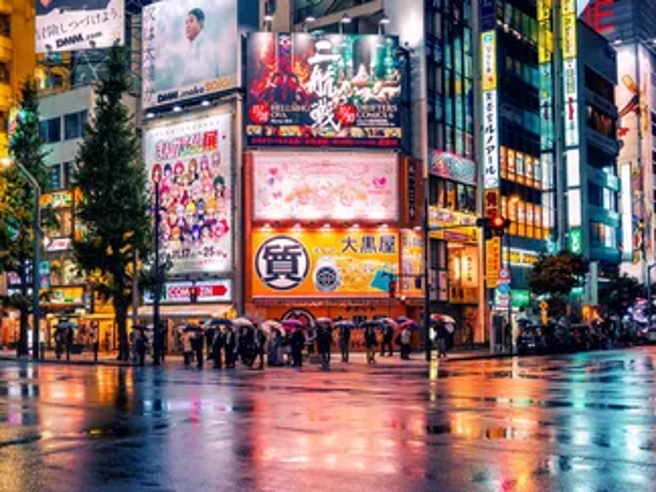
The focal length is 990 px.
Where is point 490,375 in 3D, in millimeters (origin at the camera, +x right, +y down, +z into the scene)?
(4932, 3932, 31203)

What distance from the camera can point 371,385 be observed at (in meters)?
26.1

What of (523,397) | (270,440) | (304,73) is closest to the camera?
(270,440)

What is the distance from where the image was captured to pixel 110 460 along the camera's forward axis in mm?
11612

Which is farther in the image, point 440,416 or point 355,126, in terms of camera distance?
point 355,126

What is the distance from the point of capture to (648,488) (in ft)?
32.3

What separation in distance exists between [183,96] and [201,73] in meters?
1.76

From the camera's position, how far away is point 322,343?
4001 cm

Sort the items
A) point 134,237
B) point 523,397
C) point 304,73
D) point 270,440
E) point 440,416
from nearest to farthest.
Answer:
point 270,440 → point 440,416 → point 523,397 → point 134,237 → point 304,73

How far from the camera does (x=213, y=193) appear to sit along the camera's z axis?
5435cm

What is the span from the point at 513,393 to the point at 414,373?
33.9ft

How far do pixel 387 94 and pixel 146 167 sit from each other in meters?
14.7

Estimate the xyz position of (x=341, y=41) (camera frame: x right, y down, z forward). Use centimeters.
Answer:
(73, -1119, 5422)

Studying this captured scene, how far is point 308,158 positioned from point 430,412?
122ft

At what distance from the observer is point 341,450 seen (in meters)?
12.4

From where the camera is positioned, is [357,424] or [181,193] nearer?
[357,424]

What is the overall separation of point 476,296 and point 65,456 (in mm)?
53127

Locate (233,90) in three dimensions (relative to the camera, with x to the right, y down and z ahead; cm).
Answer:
(-515, -856, 5404)

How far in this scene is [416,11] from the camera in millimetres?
59345

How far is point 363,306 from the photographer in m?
54.5

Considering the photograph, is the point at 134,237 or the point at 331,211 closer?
the point at 134,237

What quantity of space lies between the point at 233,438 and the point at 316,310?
40.5 m

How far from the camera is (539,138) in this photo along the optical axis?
76.3 metres
